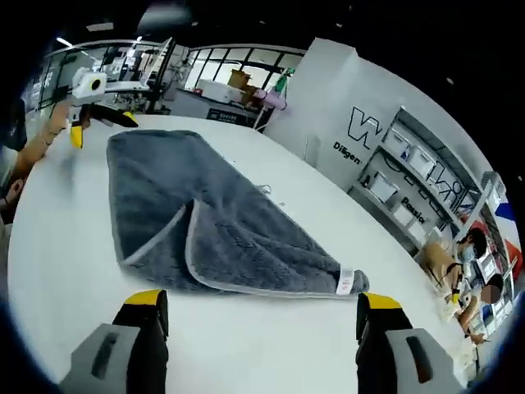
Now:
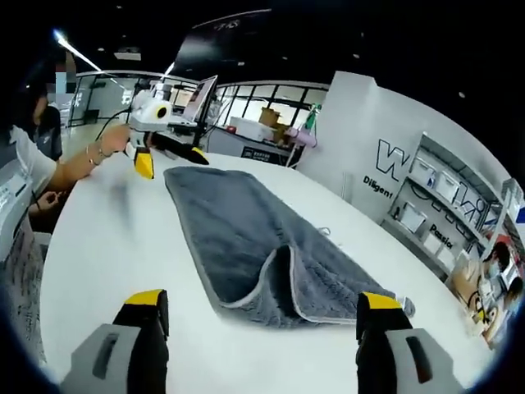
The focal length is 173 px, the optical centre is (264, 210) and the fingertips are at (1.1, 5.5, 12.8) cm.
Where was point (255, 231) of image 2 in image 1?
[178, 189]
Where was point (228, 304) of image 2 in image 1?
[123, 261]
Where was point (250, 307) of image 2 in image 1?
[141, 264]
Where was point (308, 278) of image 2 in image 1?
[217, 238]
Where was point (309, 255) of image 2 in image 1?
[233, 213]
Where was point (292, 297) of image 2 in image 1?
[186, 257]
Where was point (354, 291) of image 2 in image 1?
[281, 257]
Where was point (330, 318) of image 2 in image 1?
[239, 286]
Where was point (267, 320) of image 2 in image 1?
[160, 280]
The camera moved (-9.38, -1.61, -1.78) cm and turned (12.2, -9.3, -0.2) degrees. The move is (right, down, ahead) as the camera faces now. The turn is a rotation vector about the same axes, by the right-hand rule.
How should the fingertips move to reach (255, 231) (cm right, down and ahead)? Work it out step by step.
In image 1: (178, 189)
Lens distortion: too large to triangulate
Depth by eye ≈ 33.2 cm
Right of the camera = (x - centre x) · depth / focal length = (255 - 264) · 33.2 / 173 = -1.7 cm
Down from the camera = (y - centre y) · depth / focal length = (231 - 210) · 33.2 / 173 = 4.0 cm
From the fingertips = (right, down, depth) - fingertips = (-1.7, 4.0, 33.2) - (1.1, 5.5, 12.8) = (-2.8, -1.5, 20.4) cm
Is that point where the fingertips would close? no
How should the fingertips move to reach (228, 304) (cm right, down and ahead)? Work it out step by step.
In image 1: (123, 261)
Lens distortion: too large to triangulate
Depth by eye ≈ 17.6 cm
Right of the camera ≈ -4.1 cm
Down from the camera ≈ 10.8 cm
From the fingertips = (right, down, depth) - fingertips = (-4.1, 10.8, 17.6) - (1.1, 5.5, 12.8) = (-5.2, 5.3, 4.8) cm
Is that point where the fingertips would close? no
